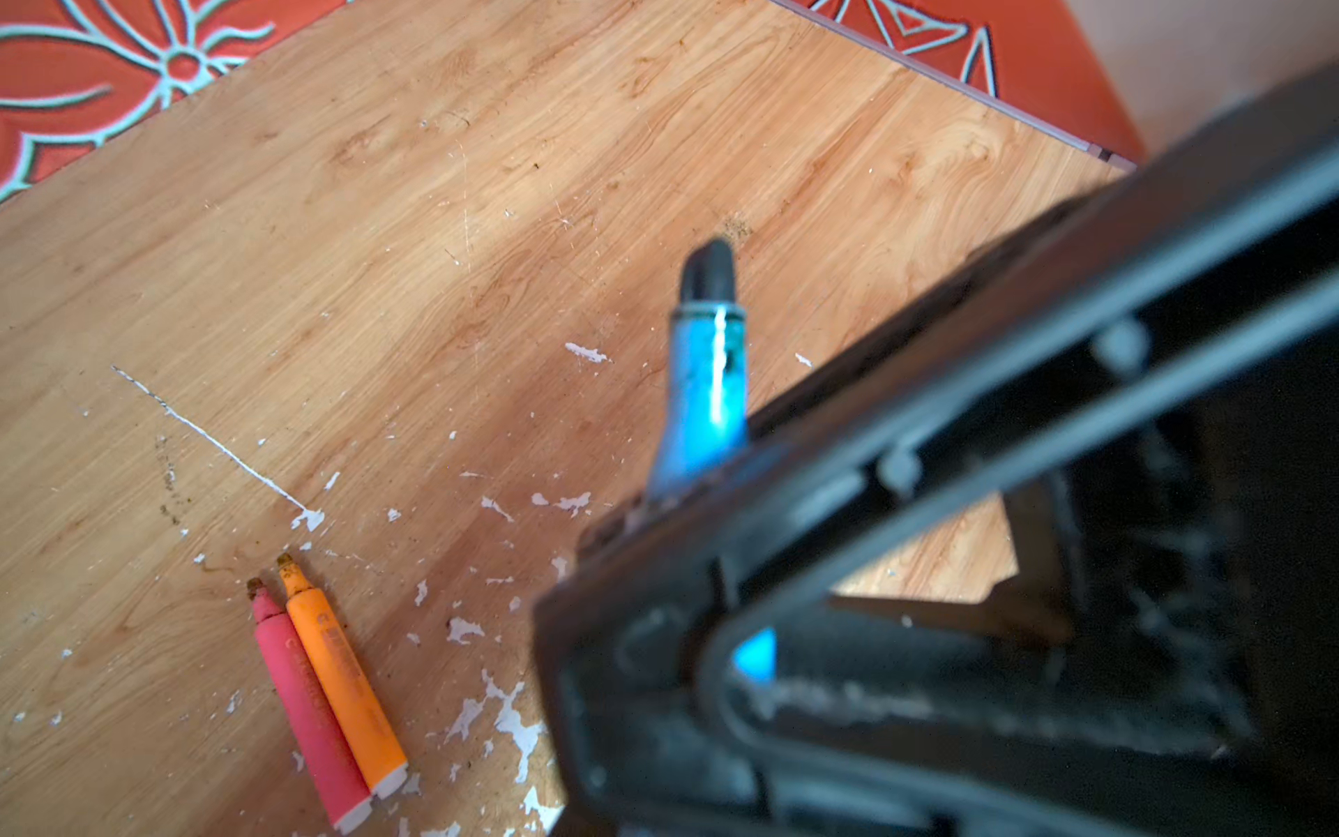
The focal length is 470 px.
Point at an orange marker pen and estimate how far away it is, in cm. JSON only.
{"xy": [360, 716], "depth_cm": 21.6}
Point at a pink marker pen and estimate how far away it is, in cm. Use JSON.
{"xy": [346, 797], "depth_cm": 20.5}
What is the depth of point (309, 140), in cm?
37.1
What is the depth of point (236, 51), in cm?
42.3
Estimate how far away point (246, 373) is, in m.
0.294
